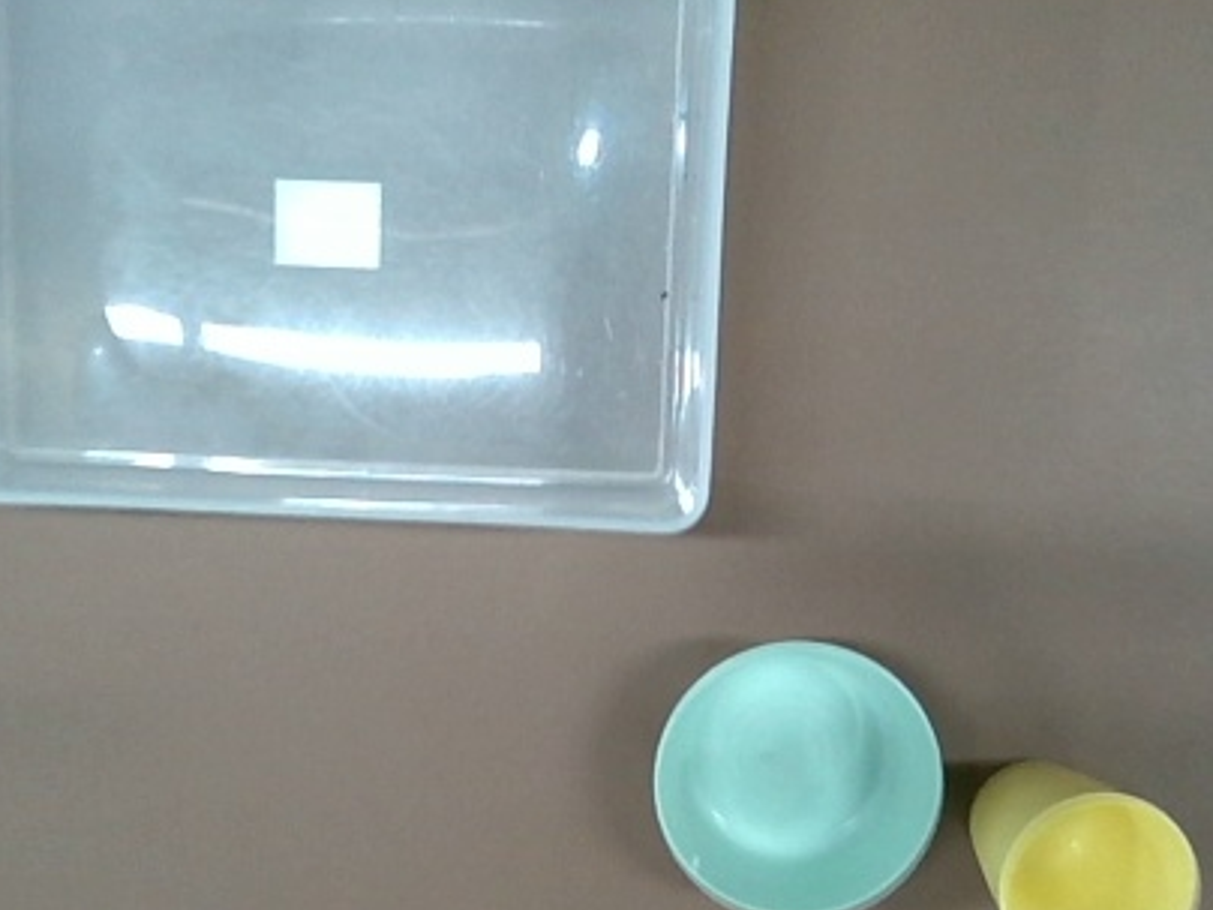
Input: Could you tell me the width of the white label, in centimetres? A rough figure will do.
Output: around 4 cm
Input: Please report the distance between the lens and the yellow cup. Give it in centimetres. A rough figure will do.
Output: around 49 cm
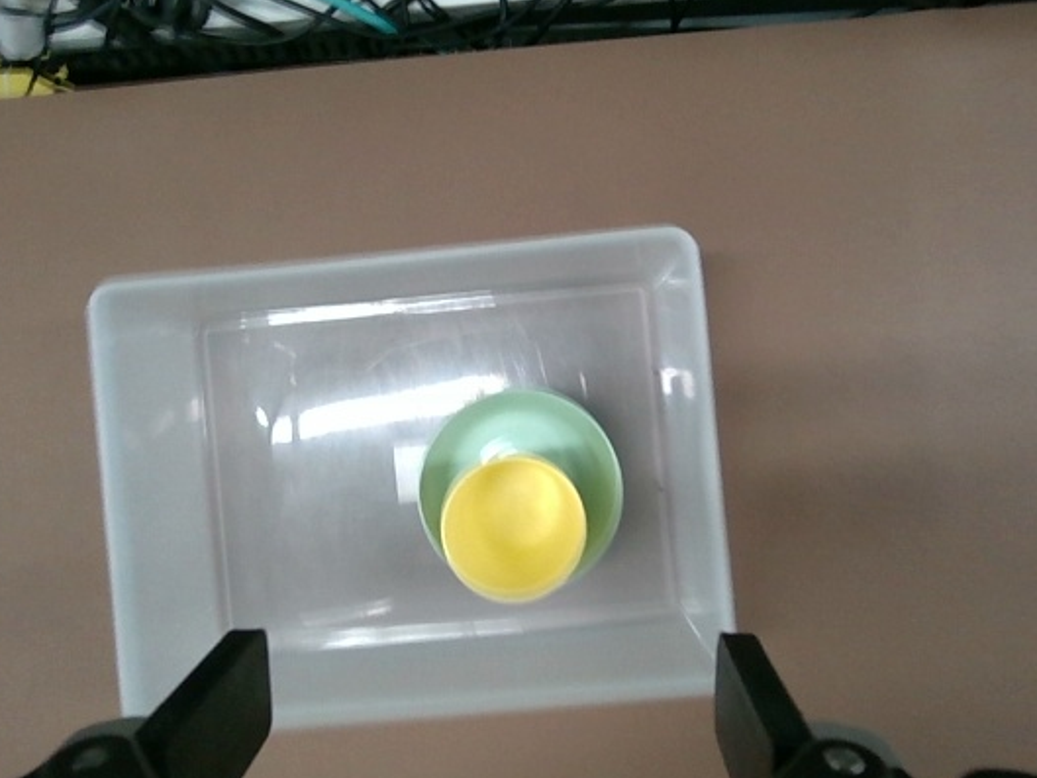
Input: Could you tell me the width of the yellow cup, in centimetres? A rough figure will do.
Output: around 7 cm
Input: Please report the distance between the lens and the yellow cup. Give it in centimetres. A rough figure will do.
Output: around 40 cm
